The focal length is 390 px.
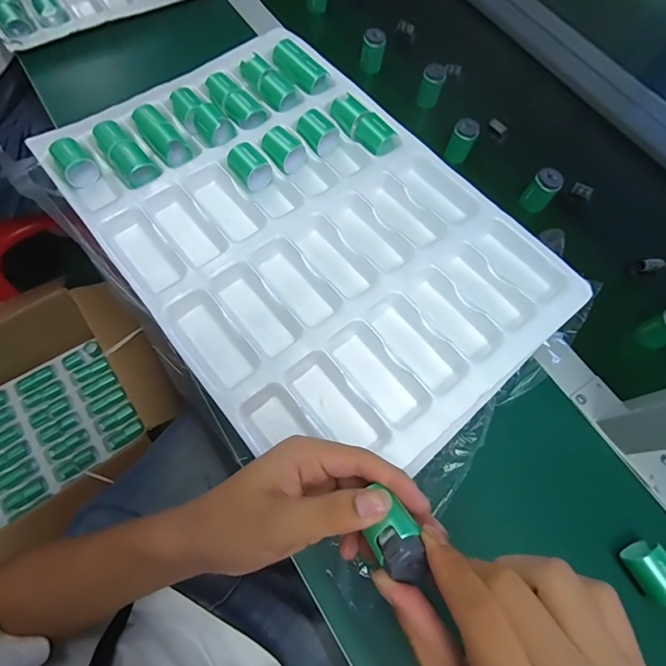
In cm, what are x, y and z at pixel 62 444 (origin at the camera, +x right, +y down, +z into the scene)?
(-57.7, 23.9, 78.9)

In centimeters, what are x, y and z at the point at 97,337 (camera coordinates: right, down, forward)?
(-51.0, 1.0, 81.9)

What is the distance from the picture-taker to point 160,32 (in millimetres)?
558

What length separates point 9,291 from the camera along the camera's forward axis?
84.1 cm

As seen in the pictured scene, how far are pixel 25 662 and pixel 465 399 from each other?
0.385 m

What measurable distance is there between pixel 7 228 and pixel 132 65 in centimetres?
43.7

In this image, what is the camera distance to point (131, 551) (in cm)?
24.1

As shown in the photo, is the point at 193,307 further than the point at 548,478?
No

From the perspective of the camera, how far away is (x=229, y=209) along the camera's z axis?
0.402 m

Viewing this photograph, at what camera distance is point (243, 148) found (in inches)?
15.04

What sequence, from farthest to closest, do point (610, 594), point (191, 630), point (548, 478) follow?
point (548, 478)
point (191, 630)
point (610, 594)

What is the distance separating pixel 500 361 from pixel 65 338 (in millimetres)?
879

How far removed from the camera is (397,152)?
41.3cm

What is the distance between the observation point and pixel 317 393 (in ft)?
1.058

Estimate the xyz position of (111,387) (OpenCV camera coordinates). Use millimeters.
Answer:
(-501, 123, 850)

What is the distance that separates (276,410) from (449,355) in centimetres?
15.5

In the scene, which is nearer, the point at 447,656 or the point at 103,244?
the point at 447,656

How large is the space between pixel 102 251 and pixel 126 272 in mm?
32

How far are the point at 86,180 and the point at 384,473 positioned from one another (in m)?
0.394

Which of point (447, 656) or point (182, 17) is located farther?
point (182, 17)

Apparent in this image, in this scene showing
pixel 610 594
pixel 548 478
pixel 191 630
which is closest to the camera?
pixel 610 594

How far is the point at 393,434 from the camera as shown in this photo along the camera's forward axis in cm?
29.7

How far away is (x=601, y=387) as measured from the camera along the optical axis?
394 mm
